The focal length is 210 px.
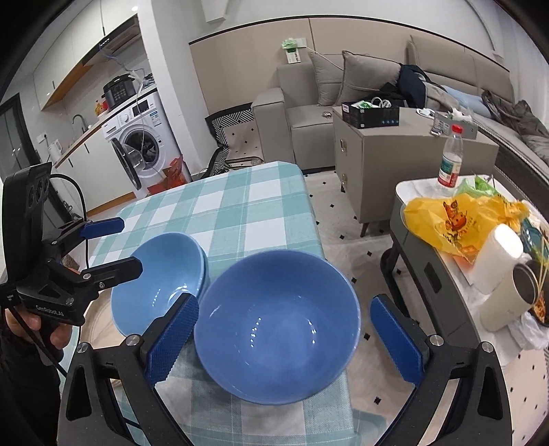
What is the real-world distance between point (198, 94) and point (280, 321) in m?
1.920

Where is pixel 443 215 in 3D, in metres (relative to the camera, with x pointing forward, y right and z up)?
(0.376, 0.359, 0.050)

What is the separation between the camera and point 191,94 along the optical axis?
4.222ft

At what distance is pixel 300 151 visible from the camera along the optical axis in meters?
1.208

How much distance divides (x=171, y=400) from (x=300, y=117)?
4.736ft

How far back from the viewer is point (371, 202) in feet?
2.412

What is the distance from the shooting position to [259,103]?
1.012 m

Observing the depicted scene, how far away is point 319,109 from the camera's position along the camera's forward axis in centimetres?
129.2

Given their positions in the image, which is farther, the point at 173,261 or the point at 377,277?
the point at 377,277

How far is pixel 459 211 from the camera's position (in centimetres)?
41.1

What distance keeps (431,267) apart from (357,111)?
507 millimetres

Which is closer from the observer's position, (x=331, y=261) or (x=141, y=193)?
(x=331, y=261)

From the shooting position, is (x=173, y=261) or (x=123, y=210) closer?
(x=173, y=261)

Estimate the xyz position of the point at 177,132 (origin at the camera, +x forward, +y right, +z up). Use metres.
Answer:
(1.262, -0.784, 0.773)

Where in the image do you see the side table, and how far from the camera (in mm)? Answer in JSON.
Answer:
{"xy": [429, 191], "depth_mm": 533}

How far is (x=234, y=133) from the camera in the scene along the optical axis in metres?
1.806

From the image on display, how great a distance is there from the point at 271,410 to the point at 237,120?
6.655 ft

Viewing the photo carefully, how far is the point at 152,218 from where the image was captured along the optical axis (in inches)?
20.58
